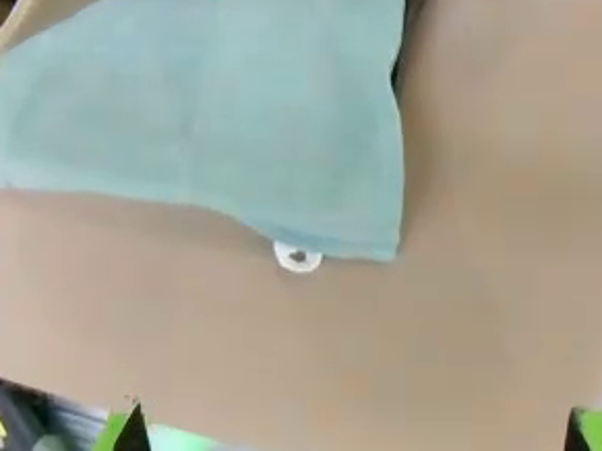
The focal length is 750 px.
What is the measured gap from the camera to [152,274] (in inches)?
14.82

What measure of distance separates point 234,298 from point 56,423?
1.197ft

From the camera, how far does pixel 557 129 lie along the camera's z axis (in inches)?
11.77

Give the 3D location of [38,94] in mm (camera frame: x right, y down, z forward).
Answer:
(-123, -61, 334)

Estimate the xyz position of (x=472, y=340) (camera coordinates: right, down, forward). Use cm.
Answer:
(8.2, 5.5, 35.0)

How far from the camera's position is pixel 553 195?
0.311 meters

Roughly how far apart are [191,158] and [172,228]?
49 mm

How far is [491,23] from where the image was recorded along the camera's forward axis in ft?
0.944

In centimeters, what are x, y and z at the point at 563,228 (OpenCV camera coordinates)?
(11.5, 0.2, 31.7)

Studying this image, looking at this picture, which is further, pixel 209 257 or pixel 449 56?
pixel 209 257

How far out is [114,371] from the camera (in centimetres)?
41.1

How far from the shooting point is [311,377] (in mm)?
381

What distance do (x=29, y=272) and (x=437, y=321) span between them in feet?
0.720

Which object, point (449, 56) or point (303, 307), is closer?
point (449, 56)

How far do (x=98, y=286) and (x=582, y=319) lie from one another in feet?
0.806

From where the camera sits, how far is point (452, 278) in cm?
33.9

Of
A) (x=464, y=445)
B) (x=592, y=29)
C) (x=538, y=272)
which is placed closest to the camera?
(x=592, y=29)

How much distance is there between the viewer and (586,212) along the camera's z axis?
311 mm

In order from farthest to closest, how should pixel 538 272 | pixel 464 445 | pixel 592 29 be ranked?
1. pixel 464 445
2. pixel 538 272
3. pixel 592 29

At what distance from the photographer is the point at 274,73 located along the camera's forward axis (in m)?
0.310

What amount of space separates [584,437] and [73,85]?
28.1 cm

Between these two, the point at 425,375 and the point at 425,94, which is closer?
the point at 425,94

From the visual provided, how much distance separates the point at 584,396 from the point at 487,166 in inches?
5.17
